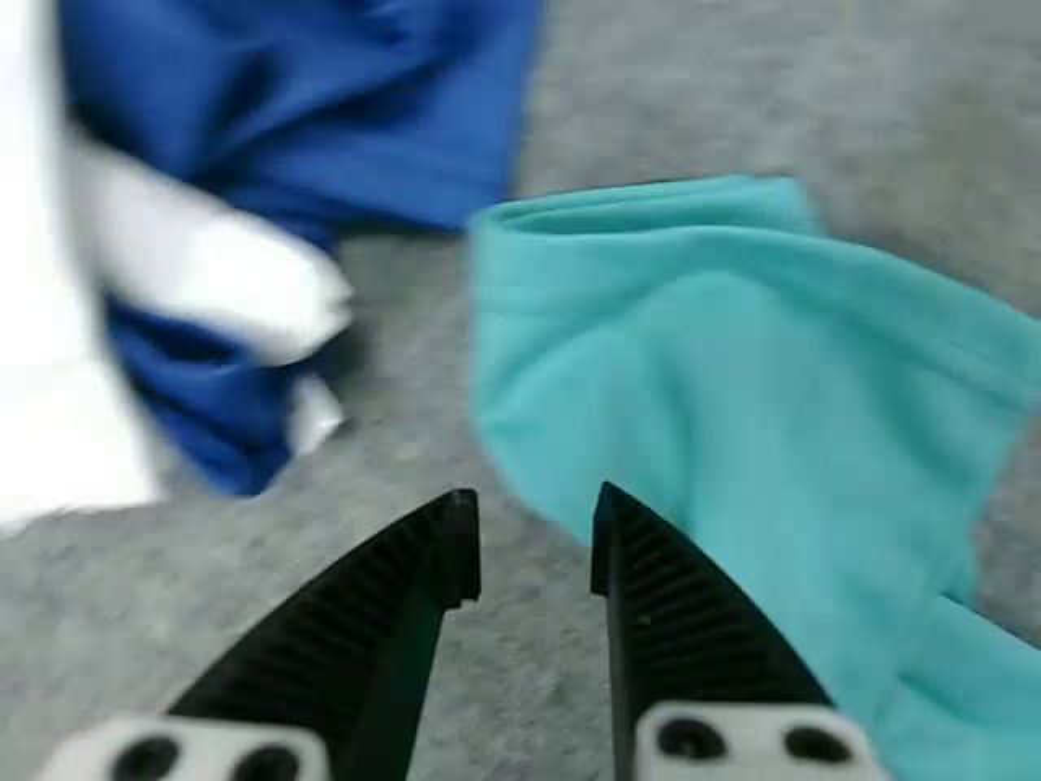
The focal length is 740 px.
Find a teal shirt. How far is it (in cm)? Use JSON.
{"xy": [807, 397], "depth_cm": 19.2}
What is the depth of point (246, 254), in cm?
14.1
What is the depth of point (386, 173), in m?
0.16
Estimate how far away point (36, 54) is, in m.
0.11
